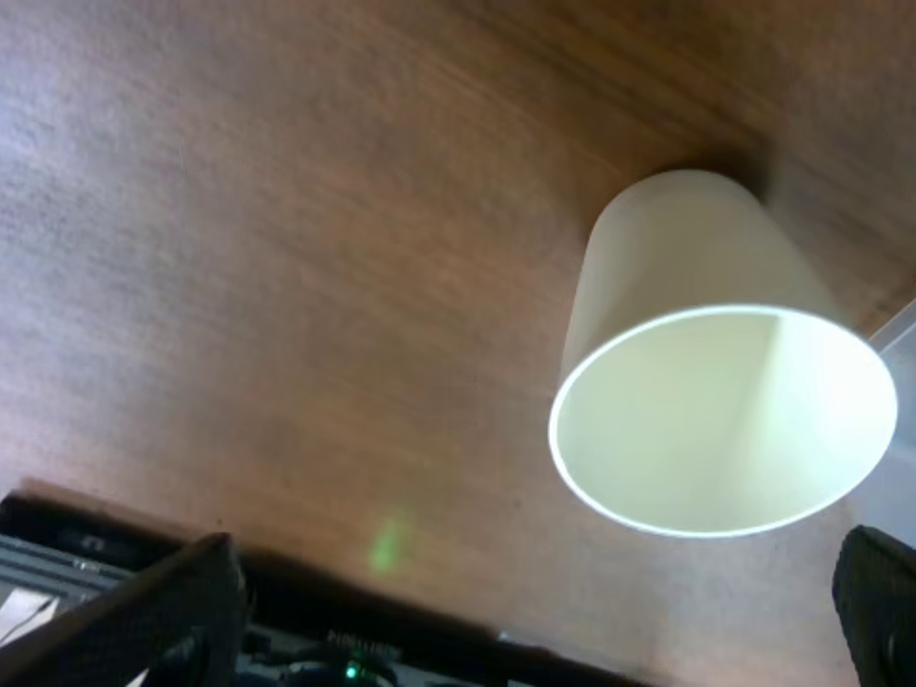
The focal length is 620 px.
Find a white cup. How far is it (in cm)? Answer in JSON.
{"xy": [726, 409], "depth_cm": 19.1}
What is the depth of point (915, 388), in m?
0.235
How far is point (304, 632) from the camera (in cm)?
34.5
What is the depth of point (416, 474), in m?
0.289
